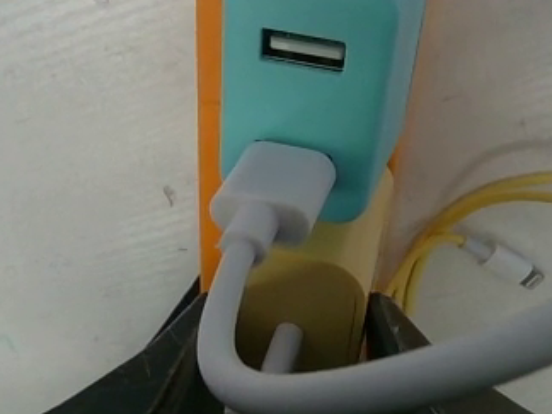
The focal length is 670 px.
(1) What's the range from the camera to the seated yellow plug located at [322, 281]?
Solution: 12.4 cm
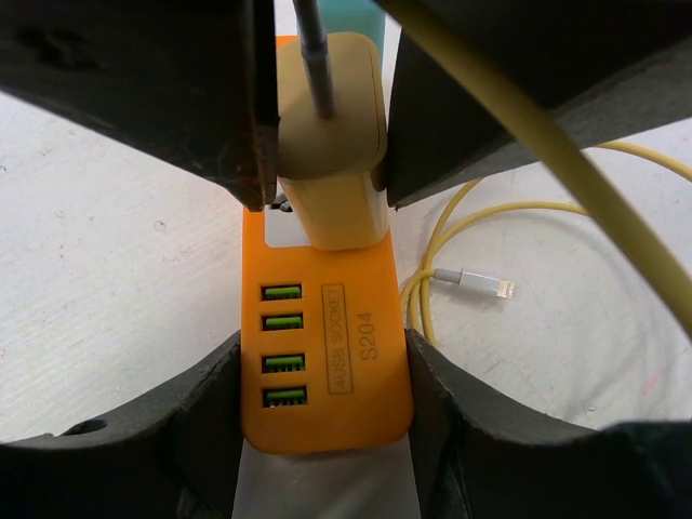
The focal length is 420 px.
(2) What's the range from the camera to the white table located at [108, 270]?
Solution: 16.1 cm
